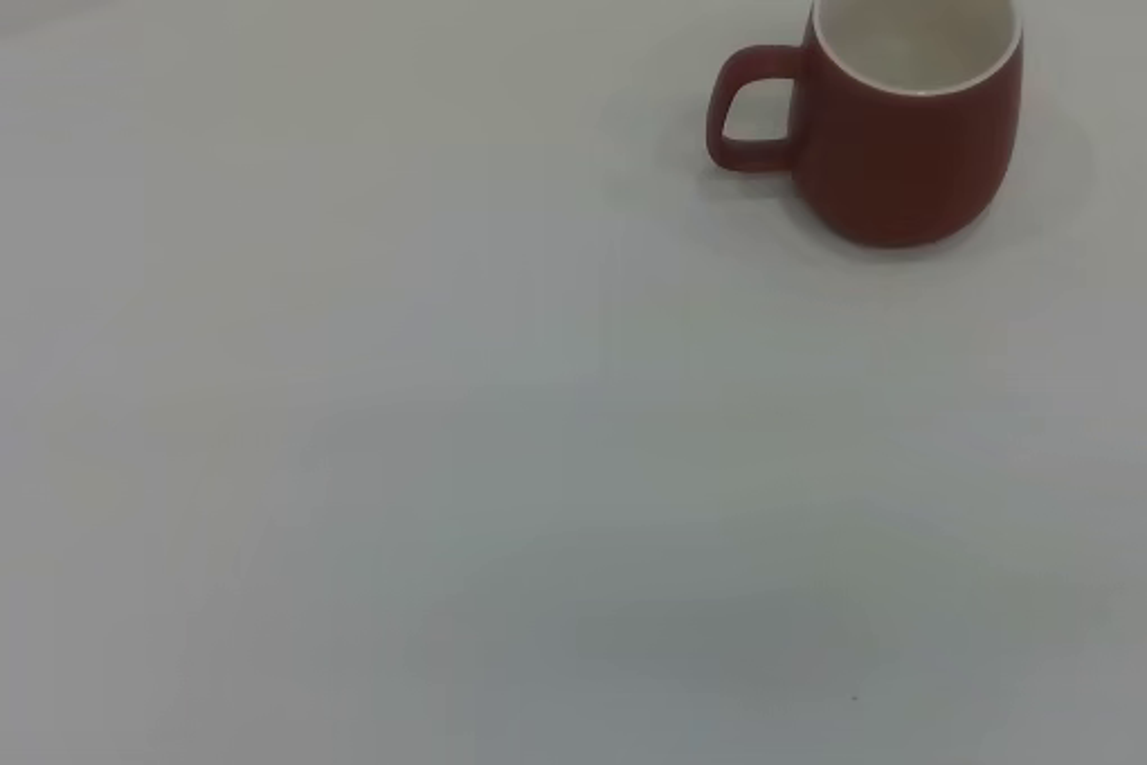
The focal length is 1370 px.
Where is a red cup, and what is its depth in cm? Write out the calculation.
Position in the image: (896, 147)
Edges: (707, 123), (1015, 123)
Size in pixels = 1015 - 707 = 308 px
Real size ≈ 12.0 cm
Depth = focal length * real size / size in pixels = 1370 * 12.0 / 308 = 53.4 cm
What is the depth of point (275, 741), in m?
0.472
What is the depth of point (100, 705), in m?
0.478
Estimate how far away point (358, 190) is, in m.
0.576
